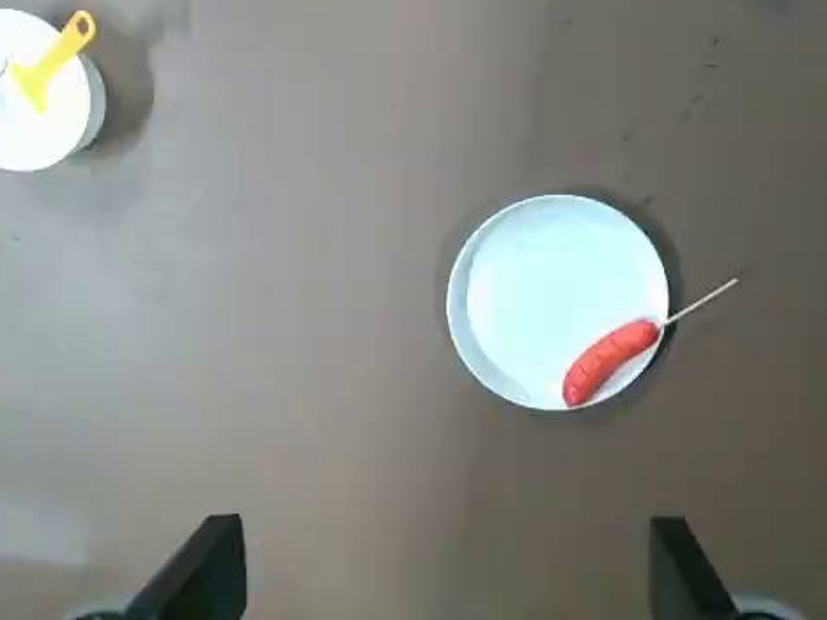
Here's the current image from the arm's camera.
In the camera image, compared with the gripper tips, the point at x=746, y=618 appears lower.
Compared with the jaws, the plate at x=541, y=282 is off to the right.
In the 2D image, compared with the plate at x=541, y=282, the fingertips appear lower.
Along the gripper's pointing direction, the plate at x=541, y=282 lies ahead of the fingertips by 43 cm.
